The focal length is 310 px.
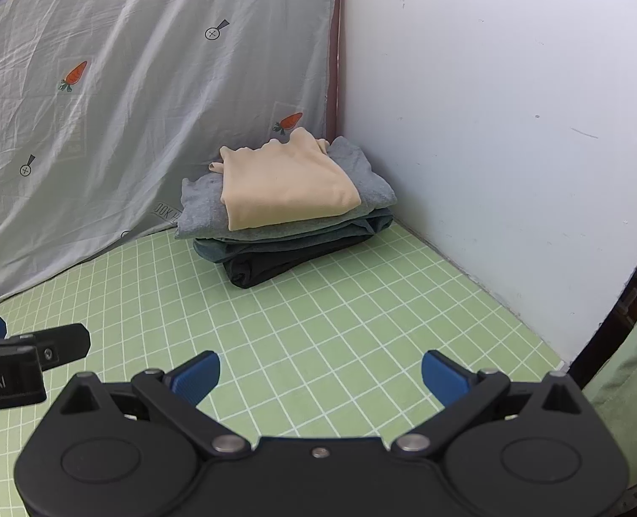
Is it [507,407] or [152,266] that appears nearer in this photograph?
[507,407]

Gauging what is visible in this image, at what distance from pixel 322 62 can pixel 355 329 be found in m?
0.55

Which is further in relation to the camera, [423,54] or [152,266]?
[152,266]

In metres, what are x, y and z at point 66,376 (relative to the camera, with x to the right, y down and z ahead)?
(-0.384, 0.171, 0.338)

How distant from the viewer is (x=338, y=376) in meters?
0.35

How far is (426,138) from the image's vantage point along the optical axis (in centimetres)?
48.0

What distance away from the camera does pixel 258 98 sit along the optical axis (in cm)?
57.7

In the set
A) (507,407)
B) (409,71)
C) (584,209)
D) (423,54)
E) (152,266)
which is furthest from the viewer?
(152,266)

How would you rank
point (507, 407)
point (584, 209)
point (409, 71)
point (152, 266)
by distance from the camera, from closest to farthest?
point (507, 407) < point (584, 209) < point (409, 71) < point (152, 266)

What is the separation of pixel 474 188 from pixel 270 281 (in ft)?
1.15

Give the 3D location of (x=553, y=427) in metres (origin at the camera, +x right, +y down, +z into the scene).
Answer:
(0.052, 0.037, 0.047)

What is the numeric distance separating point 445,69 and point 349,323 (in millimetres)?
406

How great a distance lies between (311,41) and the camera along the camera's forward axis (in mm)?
547

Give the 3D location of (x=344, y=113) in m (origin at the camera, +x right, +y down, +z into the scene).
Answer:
(0.058, -0.333, 0.668)

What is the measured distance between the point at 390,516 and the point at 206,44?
0.67m

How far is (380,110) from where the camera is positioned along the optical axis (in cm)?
56.0

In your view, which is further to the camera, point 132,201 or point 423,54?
point 132,201

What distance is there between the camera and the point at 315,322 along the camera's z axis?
42.4cm

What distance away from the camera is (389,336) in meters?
0.40

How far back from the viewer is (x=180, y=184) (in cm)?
61.9

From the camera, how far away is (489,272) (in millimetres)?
442

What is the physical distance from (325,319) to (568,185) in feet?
1.20

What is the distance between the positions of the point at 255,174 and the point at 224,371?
29.5 cm
